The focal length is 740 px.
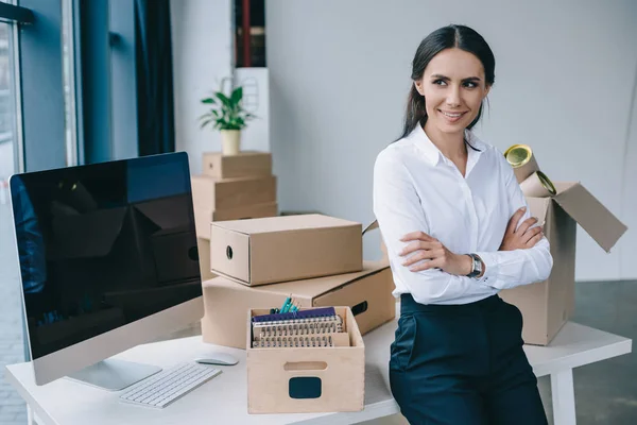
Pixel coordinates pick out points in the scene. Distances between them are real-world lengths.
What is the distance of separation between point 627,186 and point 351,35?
233 cm

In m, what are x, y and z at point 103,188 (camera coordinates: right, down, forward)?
(-0.48, -0.05, 1.63)

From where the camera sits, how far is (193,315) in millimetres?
1866

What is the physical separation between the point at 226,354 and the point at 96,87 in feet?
7.09

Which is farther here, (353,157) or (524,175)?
(353,157)

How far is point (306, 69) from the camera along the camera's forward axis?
530cm

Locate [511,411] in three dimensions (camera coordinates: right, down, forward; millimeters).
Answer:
(438, 452, 1675)

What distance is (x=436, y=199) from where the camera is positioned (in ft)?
5.93

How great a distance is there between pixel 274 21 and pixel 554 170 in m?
2.32

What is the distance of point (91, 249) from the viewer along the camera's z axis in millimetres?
1593

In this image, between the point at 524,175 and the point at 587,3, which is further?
the point at 587,3

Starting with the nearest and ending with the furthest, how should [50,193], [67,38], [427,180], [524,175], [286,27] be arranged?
1. [50,193]
2. [427,180]
3. [524,175]
4. [67,38]
5. [286,27]

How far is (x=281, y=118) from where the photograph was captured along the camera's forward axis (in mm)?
5379

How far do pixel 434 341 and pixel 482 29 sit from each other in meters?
4.08

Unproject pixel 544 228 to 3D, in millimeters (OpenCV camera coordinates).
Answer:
(618, 45, 2020)

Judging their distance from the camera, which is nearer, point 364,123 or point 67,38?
point 67,38

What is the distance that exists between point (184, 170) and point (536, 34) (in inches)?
164

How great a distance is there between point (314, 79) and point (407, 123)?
3434mm

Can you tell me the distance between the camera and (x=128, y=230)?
169 cm

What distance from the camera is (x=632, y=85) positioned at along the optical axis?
17.8ft

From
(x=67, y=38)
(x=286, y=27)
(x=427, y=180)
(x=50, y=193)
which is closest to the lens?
(x=50, y=193)

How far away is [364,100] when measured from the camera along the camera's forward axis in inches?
211

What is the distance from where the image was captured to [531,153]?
2186 millimetres
